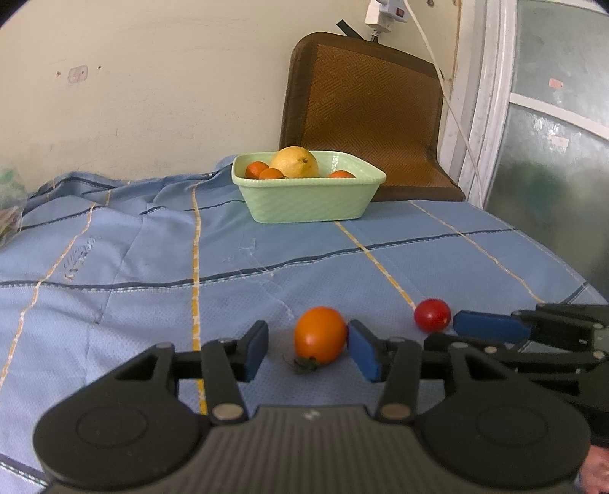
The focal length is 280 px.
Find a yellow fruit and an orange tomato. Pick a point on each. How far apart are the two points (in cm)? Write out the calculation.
Yellow fruit: at (295, 162), depth ≈ 33.4 cm
Orange tomato: at (320, 333), depth ≈ 14.0 cm
Offset in the image plane ≈ 16.1 cm
Depth offset = 33.4 − 14.0 = 19.4 cm
Straight-line distance = √(offset in the image plane² + depth offset²) = √(16.1² + 19.4²) = 25.2 cm
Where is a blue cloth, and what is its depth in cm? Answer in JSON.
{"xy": [113, 266], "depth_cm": 20.5}
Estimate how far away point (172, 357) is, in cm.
8.3
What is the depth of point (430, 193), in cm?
47.3
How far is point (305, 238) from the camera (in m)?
0.28
